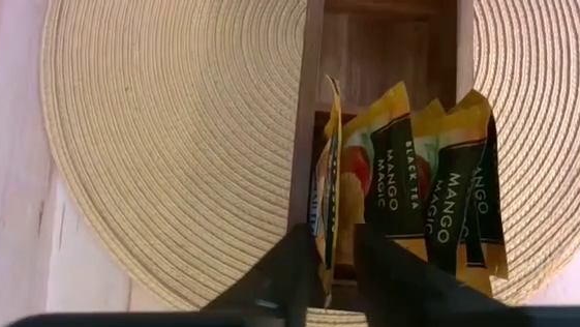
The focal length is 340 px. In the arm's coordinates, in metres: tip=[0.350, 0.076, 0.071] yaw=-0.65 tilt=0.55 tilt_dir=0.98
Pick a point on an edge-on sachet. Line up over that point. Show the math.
Edge-on sachet: at (329, 186)
Where the gripper would land: (337, 241)
Error right in the image ≈ -0.003 m
Error up in the image ≈ 0.018 m
Image right, in the arm's axes = (cos(yaw), sin(yaw)) = (cos(-0.65), sin(-0.65)) = (0.796, -0.605)
Image up, in the arm's axes = (-sin(yaw), cos(yaw)) = (0.605, 0.796)
Move = error right × image right + error up × image up = -0.003 × (0.796, -0.605) + 0.018 × (0.605, 0.796) = (0.009, 0.016) m
Goal = tip + move = (0.350, 0.076) + (0.009, 0.016) = (0.359, 0.092) m
Length of the move = √(0.009² + 0.016²) = 0.018 m
Lined up to begin with (within 0.02 m)? 0.018 < 0.02, so yes
